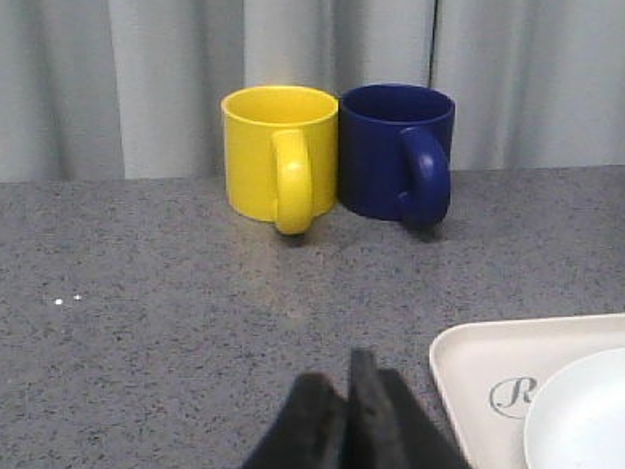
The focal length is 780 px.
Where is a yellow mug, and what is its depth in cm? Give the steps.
Location: (281, 127)
Edges: (226, 160), (335, 160)
Apparent size = 335 - 226 = 109 px
Actual size ≈ 8.3 cm
Depth = focal length × actual size / apparent size = 780 × 8.3 / 109 = 59.4 cm
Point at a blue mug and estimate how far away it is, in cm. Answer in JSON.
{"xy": [395, 127], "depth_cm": 56.6}
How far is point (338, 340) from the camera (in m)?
0.471
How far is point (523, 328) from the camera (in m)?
0.471
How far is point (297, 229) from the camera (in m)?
0.562
